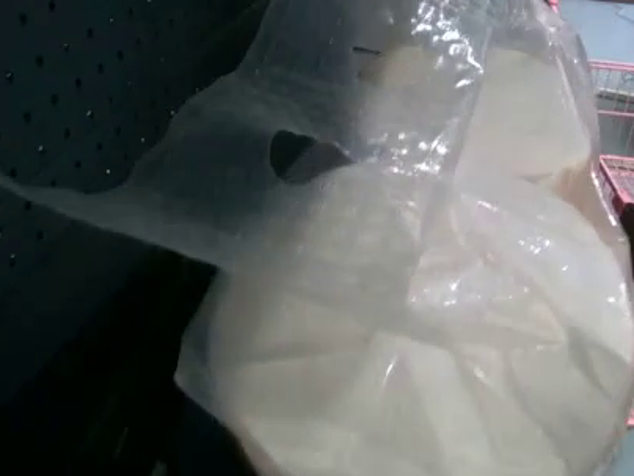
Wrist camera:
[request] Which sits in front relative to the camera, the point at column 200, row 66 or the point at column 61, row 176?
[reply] The point at column 61, row 176.
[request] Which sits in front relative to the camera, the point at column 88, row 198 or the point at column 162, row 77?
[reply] The point at column 88, row 198.
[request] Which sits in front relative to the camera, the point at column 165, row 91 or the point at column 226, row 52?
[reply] The point at column 165, row 91.
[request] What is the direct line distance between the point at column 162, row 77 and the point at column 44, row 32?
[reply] ~12.1 cm.
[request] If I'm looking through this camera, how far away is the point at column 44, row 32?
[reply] ~33.6 cm.
